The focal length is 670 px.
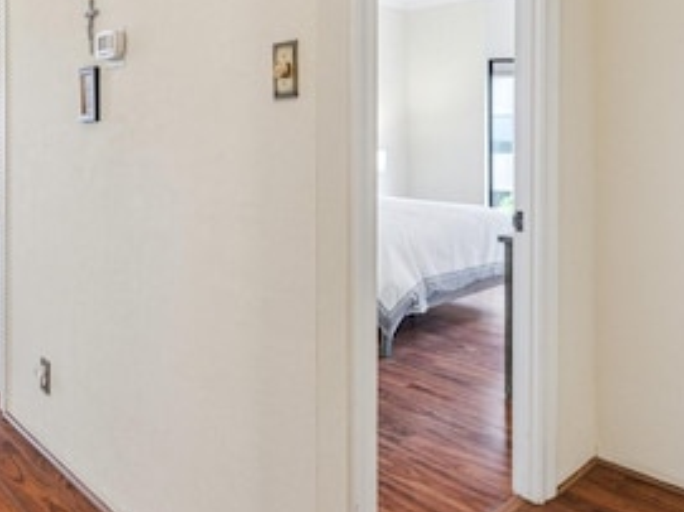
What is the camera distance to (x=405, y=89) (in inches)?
276

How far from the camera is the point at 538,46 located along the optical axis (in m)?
2.16

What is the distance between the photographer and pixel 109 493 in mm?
2314

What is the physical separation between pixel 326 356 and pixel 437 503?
1.14 metres

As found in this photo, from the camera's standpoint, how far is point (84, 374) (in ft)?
7.89

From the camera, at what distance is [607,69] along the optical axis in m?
2.41

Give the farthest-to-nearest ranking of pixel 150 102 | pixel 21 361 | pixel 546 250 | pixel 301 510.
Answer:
pixel 21 361 > pixel 546 250 > pixel 150 102 > pixel 301 510

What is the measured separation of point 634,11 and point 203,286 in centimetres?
179

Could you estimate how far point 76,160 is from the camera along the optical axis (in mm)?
2329

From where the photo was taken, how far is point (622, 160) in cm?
242

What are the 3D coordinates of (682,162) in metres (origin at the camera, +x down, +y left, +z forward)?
(-0.34, -1.17, 2.29)

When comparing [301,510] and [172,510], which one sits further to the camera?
[172,510]

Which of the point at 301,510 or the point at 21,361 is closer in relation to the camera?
the point at 301,510

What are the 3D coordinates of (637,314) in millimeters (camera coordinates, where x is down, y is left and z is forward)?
(188, -1063, 2475)

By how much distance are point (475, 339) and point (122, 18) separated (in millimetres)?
2846

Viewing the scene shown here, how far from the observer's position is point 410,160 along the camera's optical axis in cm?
714

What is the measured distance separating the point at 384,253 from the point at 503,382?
0.90 m

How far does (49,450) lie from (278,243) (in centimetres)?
168

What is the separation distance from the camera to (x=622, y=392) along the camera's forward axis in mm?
2557

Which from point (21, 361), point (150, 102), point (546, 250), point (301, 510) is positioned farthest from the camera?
point (21, 361)

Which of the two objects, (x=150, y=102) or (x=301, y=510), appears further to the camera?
(x=150, y=102)

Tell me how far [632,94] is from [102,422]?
217cm

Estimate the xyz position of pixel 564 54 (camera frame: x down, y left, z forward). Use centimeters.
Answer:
(-71, -77, 223)
